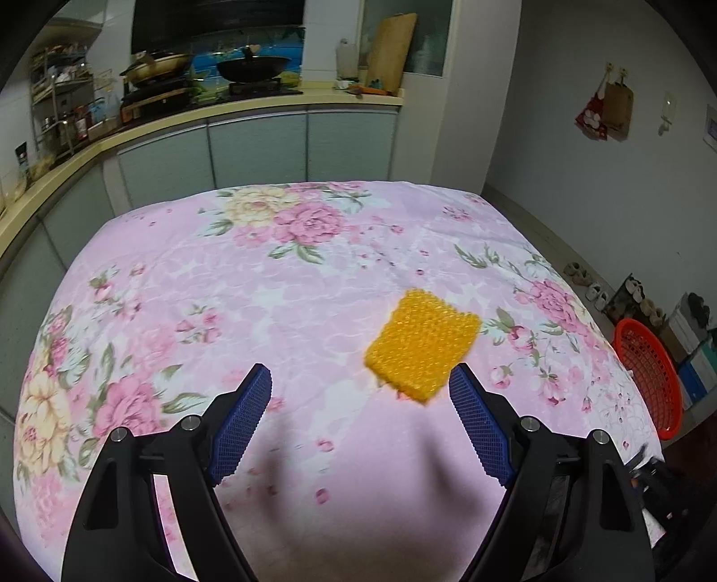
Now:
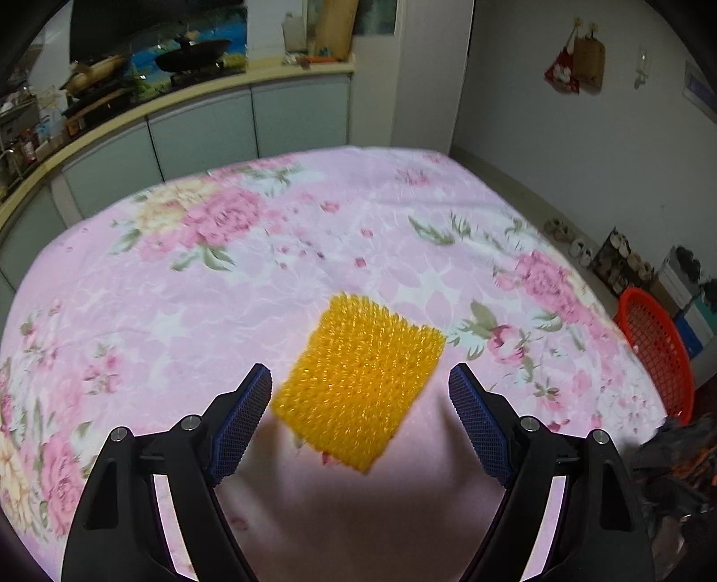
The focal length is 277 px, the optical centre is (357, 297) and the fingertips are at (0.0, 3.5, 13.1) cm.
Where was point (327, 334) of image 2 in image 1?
[404, 312]
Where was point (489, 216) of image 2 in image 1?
[514, 250]
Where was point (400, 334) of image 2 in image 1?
[452, 317]
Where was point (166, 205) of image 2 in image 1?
[255, 204]
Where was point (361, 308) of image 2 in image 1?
[427, 298]
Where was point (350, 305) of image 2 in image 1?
[420, 295]
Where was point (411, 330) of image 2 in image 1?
[460, 315]
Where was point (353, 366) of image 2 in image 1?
[421, 334]
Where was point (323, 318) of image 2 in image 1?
[401, 302]
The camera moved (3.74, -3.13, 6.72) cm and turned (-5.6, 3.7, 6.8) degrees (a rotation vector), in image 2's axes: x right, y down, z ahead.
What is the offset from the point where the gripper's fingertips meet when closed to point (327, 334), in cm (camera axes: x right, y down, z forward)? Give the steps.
In image 1: (404, 312)
Lens distortion: small
With the camera's turn undone = (404, 312) rotated by (5.6, -3.7, -6.8) degrees = (386, 280)
Shift in x = 386 - 327 = 59 px
Pixels from centre = 386 - 357 = 29 px
Depth = (focal length * move right - pixels from centre * move ahead) / shift = (277 * 3.74 - 29 * 6.72) / 59 = (1035.98 - 194.88) / 59 = 841.1 / 59 = 14.3 cm
Right of the camera = (x - centre x) * depth / focal length = (327 - 357) * 14.3 / 277 = -1.5 cm
Down from the camera = (y - centre y) * depth / focal length = (334 - 297) * 14.3 / 277 = 1.9 cm
From the fingertips = (right, down, depth) - fingertips = (-1.5, 1.9, 14.3) - (0.0, 3.5, 13.1) = (-1.5, -1.6, 1.2) cm
Would closing now pinch that exact spot? no
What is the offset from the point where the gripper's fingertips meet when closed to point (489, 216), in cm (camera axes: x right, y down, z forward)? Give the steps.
In image 1: (514, 250)
Lens distortion: significant, but it mostly cancels in the depth
With the camera's turn undone = (514, 250) rotated by (5.6, -3.7, -6.8) degrees = (487, 206)
Shift in y = 206 - 216 = -10 px
Pixels from centre = 206 - 297 = -91 px
Depth = (focal length * move down - pixels from centre * move ahead) / shift = (277 * (-3.13) - (-91) * 6.72) / (-10) = (-867.01 - (-611.52)) / (-10) = -255.49 / (-10) = 25.5 cm
Right of the camera: about 13.6 cm
Down from the camera: about -8.4 cm
From the fingertips = (right, down, depth) - fingertips = (13.6, -8.4, 25.5) - (0.0, 3.5, 13.1) = (13.6, -11.9, 12.4) cm
Would closing now pinch that exact spot? no
